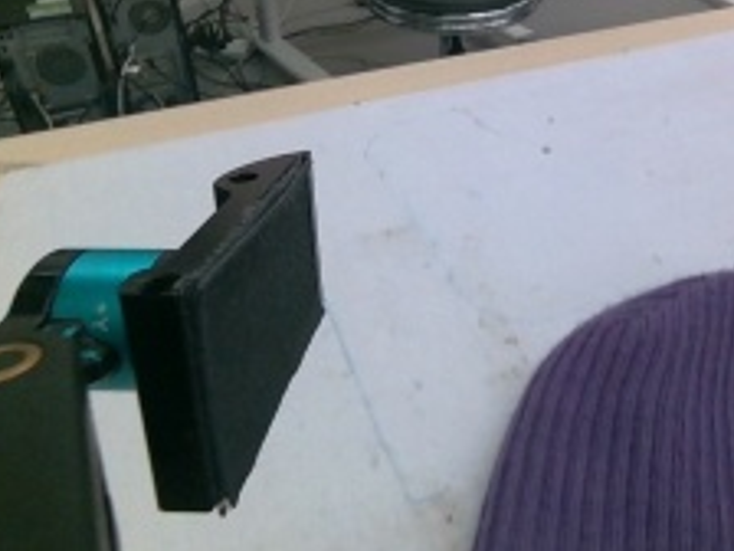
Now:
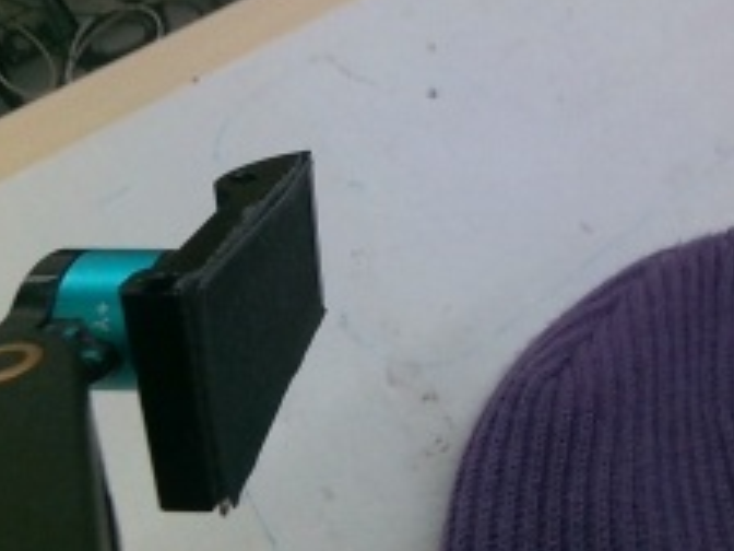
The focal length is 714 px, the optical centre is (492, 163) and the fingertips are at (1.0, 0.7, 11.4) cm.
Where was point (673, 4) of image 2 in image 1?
out of view
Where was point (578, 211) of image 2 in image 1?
[652, 247]
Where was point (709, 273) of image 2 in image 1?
out of view
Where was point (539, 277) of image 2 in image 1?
[612, 283]
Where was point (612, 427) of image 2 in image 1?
[658, 387]
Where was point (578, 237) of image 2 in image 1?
[649, 264]
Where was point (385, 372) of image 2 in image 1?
[477, 317]
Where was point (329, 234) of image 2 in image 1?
[447, 223]
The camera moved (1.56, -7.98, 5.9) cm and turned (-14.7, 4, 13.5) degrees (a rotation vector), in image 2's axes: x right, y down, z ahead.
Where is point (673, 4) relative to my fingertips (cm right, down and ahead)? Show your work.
Same point in image 1: out of view, so can't triangulate
Depth ≈ 34.9 cm
Right of the camera = (x - centre x) * depth / focal length = (673 - 492) * 34.9 / 714 = 8.8 cm
Down from the camera = (y - centre y) * depth / focal length = (4 - 163) * 34.9 / 714 = -7.8 cm
From the fingertips = (right, down, depth) - fingertips = (8.8, -7.8, 34.9) - (1.0, 0.7, 11.4) = (7.8, -8.5, 23.5) cm
Would the fingertips close on that exact spot? no
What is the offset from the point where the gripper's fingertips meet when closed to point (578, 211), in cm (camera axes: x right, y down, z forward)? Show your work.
Same point in image 1: (652, 247)
Lens distortion: small
Without the rotation = (652, 247) rotated by (14.7, -4, -13.5) degrees = (595, 31)
Disparity in y = 31 - 211 = -180 px
Pixels from centre = 31 - 163 = -132 px
Depth = (focal length * move down - pixels from centre * move ahead) / disparity = (714 * (-7.98) - (-132) * 5.9) / (-180) = (-5697.72 - (-778.8)) / (-180) = -4918.92 / (-180) = 27.3 cm
Right of the camera = (x - centre x) * depth / focal length = (578 - 492) * 27.3 / 714 = 3.3 cm
Down from the camera = (y - centre y) * depth / focal length = (211 - 163) * 27.3 / 714 = 1.8 cm
From the fingertips = (right, down, depth) - fingertips = (3.3, 1.8, 27.3) - (1.0, 0.7, 11.4) = (2.3, 1.1, 15.9) cm
Would the fingertips close on that exact spot? no
